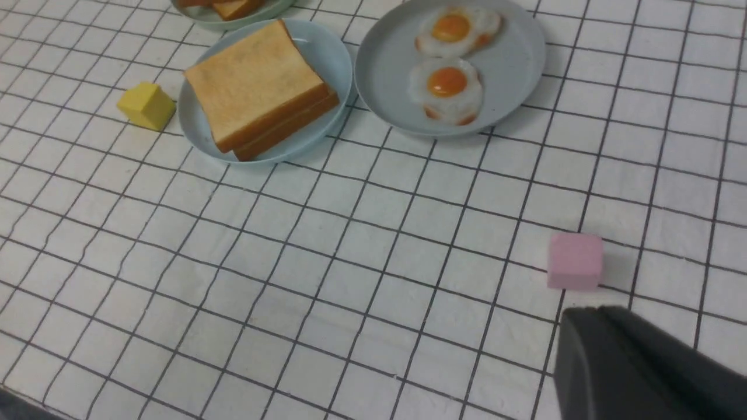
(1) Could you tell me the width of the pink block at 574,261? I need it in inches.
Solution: 1.5 in
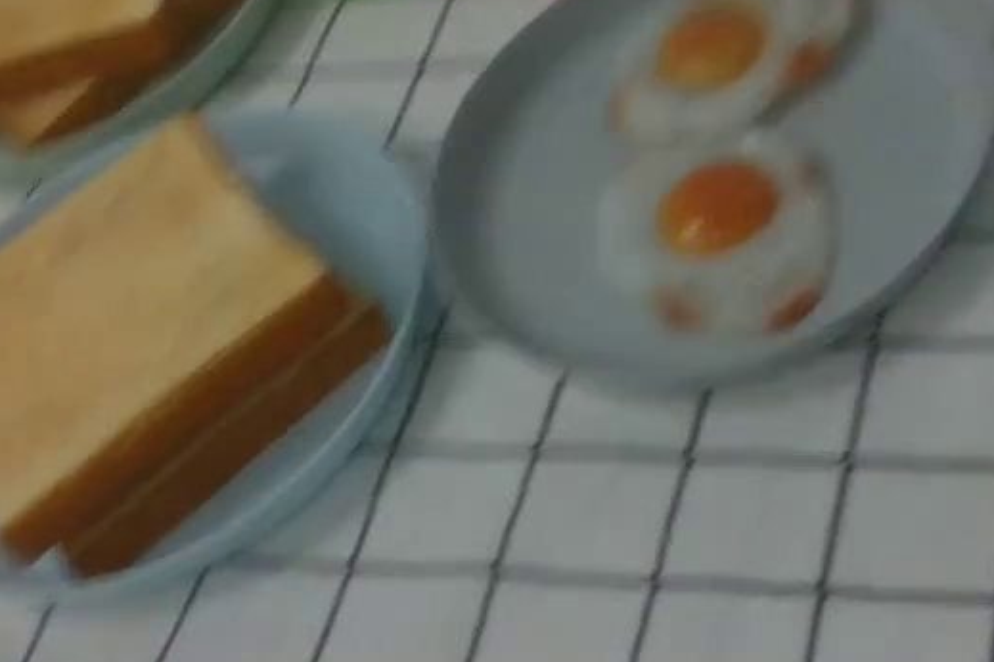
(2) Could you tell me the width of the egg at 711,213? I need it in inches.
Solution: 3.0 in
